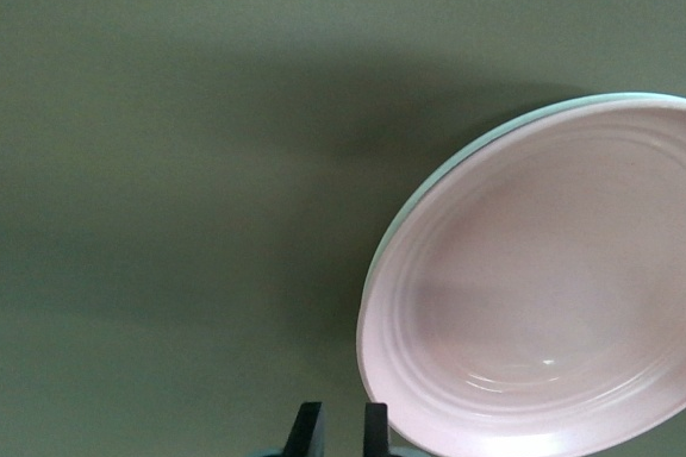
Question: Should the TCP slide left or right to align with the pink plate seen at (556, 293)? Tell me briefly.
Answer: Right!

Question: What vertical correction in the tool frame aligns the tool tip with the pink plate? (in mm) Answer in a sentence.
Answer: Nudge it 38 mm up.

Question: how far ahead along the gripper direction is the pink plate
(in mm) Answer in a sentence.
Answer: It's 70 mm.

